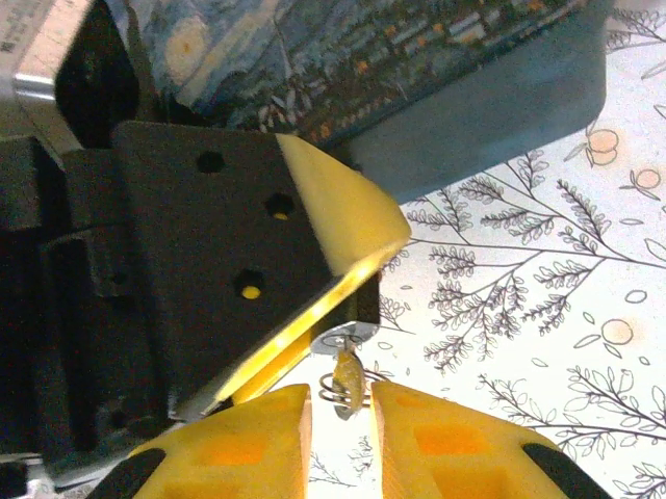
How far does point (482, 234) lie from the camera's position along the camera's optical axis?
0.543ft

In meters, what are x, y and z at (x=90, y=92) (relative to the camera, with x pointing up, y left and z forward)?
(0.045, 0.071, 0.115)

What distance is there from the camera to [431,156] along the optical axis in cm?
12.1

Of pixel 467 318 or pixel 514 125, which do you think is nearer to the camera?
pixel 514 125

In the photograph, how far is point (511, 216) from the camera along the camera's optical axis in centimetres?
16.1

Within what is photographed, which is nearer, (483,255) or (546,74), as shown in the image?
(546,74)

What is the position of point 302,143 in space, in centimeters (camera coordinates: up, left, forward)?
(2.3, 0.7, 9.0)

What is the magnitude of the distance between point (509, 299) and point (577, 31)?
0.329ft

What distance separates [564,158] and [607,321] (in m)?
0.062

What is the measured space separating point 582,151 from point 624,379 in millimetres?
84

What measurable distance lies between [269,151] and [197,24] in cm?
8.0

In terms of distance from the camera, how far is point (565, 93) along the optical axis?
0.106 meters

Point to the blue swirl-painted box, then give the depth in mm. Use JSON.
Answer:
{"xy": [437, 62], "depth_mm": 89}

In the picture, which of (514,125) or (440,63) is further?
(514,125)

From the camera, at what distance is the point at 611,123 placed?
149 mm

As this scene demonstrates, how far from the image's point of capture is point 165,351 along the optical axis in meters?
0.067

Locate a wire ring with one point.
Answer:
(347,383)

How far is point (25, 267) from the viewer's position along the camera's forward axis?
7.0 cm

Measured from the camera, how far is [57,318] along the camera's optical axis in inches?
2.82
